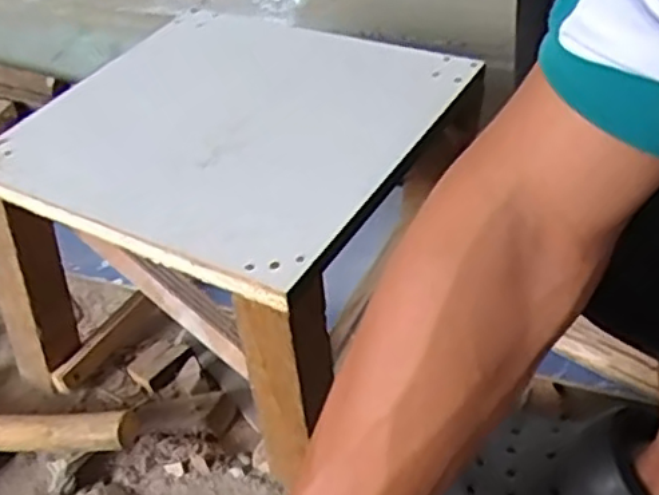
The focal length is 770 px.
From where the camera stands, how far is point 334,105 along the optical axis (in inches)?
22.51

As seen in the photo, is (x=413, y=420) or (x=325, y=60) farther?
(x=325, y=60)

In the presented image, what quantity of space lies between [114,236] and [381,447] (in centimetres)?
23.8

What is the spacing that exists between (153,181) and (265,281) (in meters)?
0.135

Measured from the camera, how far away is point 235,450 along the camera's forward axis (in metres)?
0.610

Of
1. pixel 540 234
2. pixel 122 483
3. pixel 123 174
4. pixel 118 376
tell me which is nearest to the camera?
pixel 540 234

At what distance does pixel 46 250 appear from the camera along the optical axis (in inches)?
23.01

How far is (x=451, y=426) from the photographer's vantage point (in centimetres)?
32.4

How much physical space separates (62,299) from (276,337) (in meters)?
0.243

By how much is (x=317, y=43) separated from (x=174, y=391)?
31.3 cm

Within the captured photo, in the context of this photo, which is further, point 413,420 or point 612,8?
point 413,420

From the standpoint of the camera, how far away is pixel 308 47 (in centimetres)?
61.1

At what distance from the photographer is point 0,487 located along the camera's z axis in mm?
582

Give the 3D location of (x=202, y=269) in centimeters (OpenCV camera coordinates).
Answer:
(-7.5, 1.3, 45.0)

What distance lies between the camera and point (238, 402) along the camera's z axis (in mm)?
630

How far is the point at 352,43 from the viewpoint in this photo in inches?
23.93

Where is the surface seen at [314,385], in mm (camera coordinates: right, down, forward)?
(-9, 85, 474)

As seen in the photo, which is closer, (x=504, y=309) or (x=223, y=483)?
(x=504, y=309)

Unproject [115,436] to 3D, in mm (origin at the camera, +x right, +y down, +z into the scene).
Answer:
(-151, 133, 534)

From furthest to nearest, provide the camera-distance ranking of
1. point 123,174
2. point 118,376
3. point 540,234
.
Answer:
point 118,376 → point 123,174 → point 540,234

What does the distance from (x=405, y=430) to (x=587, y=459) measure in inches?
8.98

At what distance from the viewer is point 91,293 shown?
74.8 cm

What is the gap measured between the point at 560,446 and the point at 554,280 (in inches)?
9.51
